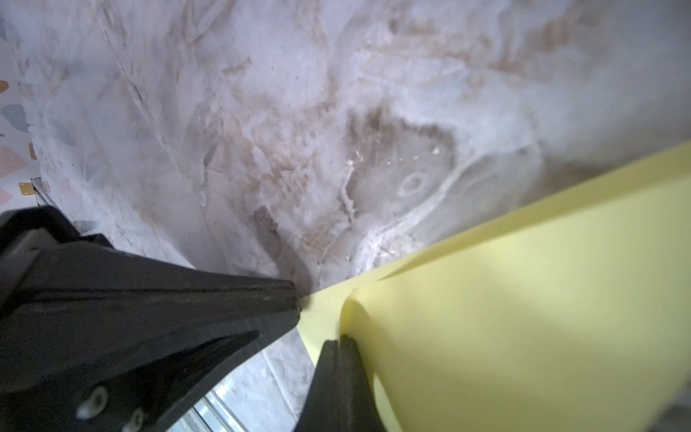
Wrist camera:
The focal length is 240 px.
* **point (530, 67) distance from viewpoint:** 5.2 centimetres
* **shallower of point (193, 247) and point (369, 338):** point (369, 338)
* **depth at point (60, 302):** 6.5 centimetres
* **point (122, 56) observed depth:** 15.1 centimetres
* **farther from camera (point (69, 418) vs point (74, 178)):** point (74, 178)
